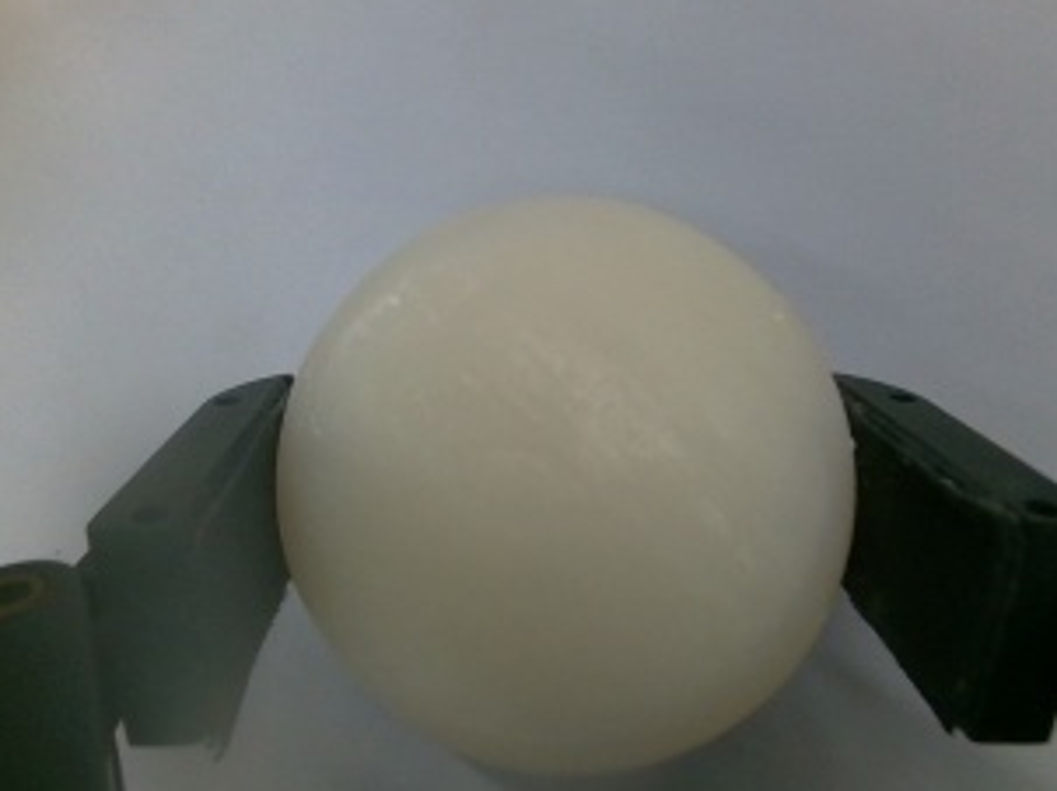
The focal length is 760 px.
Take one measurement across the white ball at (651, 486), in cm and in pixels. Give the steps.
Physical span ≈ 6.2 cm
Endpoints: (281, 486), (852, 486)
Span in the image = 852 - 281 = 571 px
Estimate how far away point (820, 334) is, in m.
0.12
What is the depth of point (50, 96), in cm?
14.3
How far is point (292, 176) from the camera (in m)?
0.13
